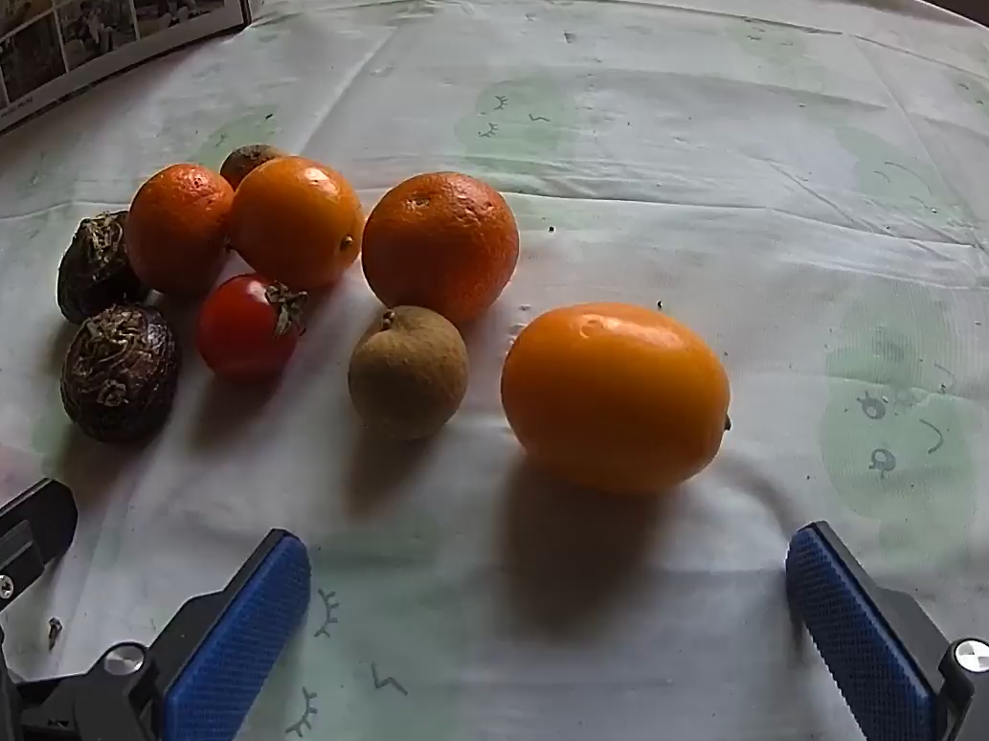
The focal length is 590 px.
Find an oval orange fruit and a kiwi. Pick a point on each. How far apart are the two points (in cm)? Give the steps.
Oval orange fruit: at (612, 393), depth: about 10.4 cm
Kiwi: at (410, 359), depth: about 12.0 cm
Gap in the image plane: about 4.0 cm
Depth gap = 12.0 - 10.4 = 1.6 cm
Straight-line distance = sqrt(gap in the image plane^2 + depth gap^2) = sqrt(4.0^2 + 1.6^2) = 4.3 cm
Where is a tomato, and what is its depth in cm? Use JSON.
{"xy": [251, 328], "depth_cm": 12.9}
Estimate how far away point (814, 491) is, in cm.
12.1
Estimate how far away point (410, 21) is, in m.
0.278
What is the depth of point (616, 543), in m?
0.116
